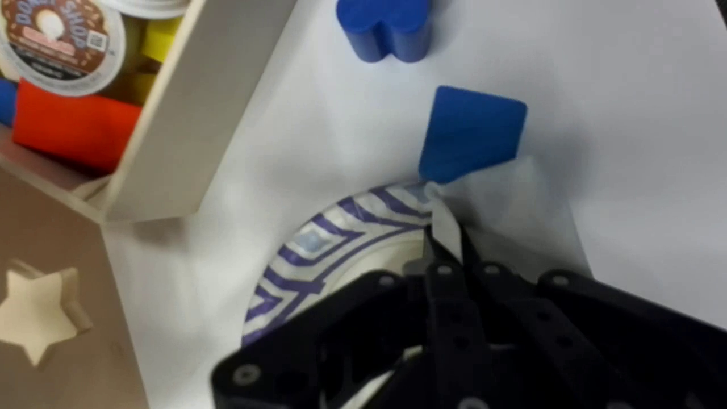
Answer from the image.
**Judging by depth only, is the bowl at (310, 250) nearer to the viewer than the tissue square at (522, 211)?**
no

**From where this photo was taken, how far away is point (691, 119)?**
0.182 m or so.

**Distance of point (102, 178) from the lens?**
Close to 0.165 m.

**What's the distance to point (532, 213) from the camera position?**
0.156 m, roughly.

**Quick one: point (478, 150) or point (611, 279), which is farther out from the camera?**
It's point (611, 279).

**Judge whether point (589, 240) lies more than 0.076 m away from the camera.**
yes

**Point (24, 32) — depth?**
That's 0.161 m.

